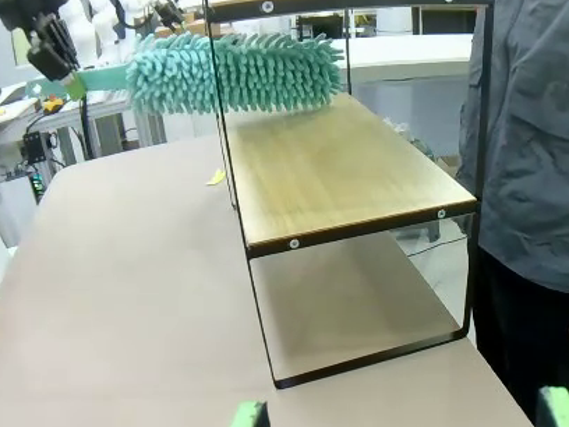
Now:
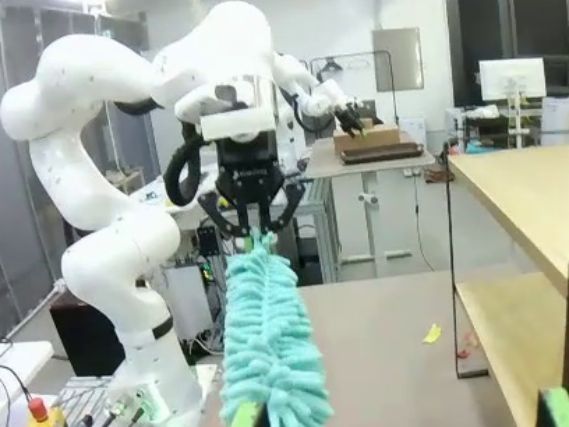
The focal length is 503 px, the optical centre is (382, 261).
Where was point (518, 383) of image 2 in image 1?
[248, 167]
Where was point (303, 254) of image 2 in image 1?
hidden
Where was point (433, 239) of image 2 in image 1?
hidden
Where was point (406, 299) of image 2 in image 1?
[198, 154]
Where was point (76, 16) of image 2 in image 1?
out of view
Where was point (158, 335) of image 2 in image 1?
out of view
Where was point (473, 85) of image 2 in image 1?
out of view
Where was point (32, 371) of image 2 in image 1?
out of view
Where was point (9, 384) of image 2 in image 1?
out of view
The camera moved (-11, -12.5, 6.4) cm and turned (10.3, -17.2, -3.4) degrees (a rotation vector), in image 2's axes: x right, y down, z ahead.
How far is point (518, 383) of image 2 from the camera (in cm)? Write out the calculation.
In image 1: (248, 167)
Lens distortion: too large to triangulate
Depth ≈ 46.8 cm
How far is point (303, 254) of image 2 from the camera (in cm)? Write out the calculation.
In image 1: hidden, so can't triangulate
Depth ≈ 320.2 cm
